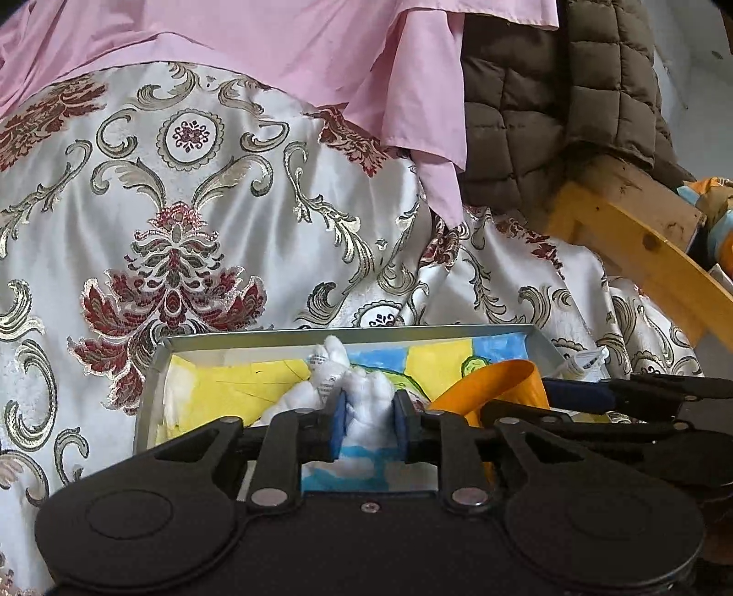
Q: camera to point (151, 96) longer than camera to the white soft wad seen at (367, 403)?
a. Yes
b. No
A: a
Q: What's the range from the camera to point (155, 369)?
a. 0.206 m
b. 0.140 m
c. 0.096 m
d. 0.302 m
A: a
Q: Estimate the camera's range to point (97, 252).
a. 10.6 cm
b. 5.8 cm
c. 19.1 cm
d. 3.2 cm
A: c
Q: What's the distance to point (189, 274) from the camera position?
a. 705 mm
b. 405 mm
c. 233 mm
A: c
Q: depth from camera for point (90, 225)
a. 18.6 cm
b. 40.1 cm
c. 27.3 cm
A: a
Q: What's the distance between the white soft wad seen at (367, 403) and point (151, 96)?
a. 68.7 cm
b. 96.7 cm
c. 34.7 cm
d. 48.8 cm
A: c
